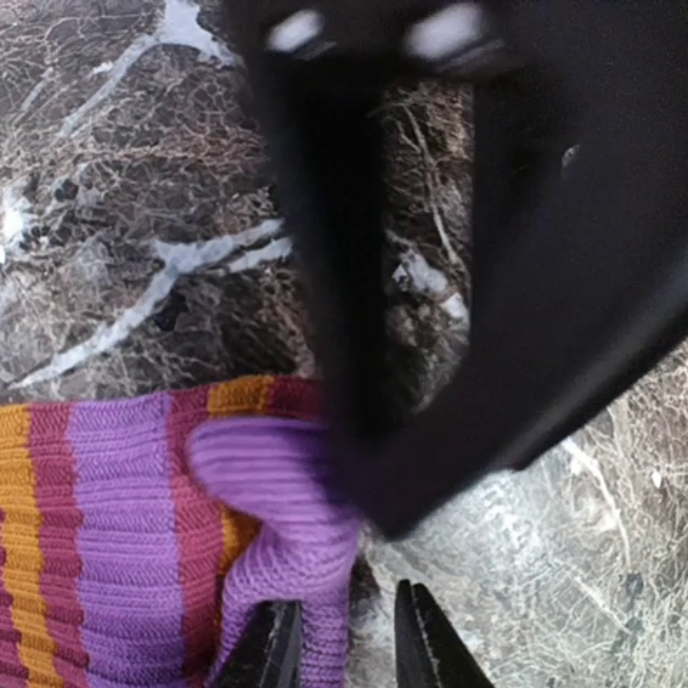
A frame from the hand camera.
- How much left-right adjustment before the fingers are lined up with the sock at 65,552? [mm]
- left 57 millimeters
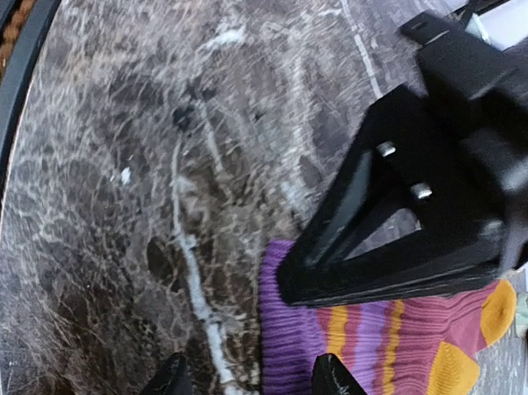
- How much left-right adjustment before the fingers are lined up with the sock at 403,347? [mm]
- right 86 millimeters
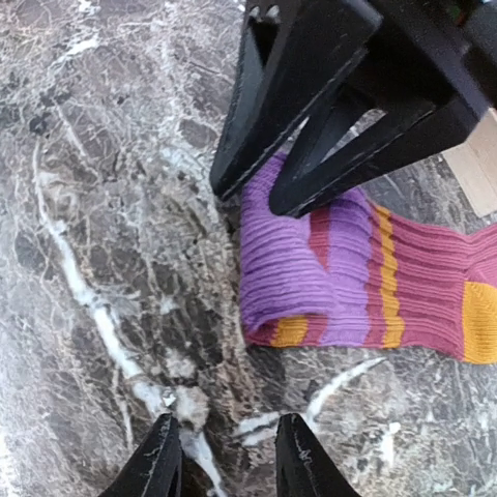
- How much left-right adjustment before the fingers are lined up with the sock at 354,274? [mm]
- right 48 millimeters
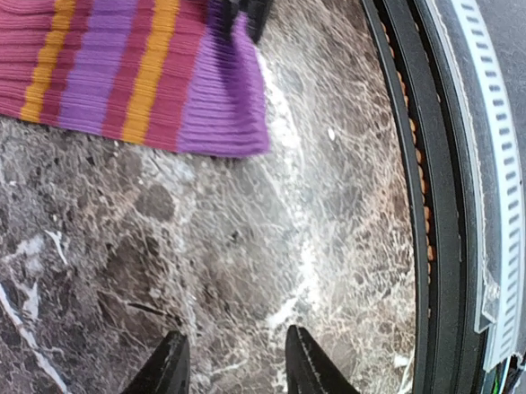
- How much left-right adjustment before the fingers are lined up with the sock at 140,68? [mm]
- left 43 millimeters
